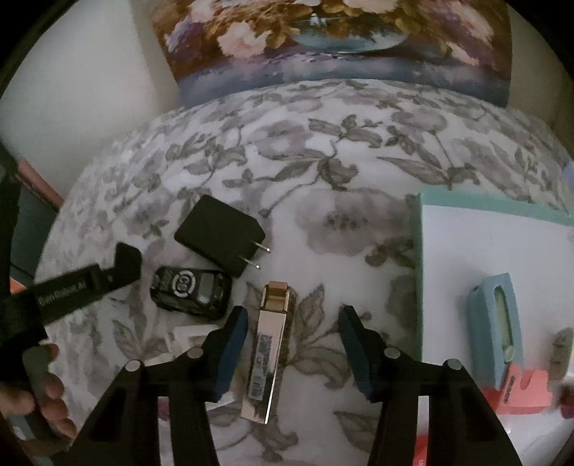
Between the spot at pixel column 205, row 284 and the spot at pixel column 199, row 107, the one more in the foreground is the spot at pixel column 205, row 284.
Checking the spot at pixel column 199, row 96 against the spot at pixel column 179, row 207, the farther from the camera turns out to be the spot at pixel column 199, row 96.
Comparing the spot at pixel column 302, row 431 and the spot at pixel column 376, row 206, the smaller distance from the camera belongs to the spot at pixel column 302, row 431.
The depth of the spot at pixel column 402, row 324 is 11 cm.
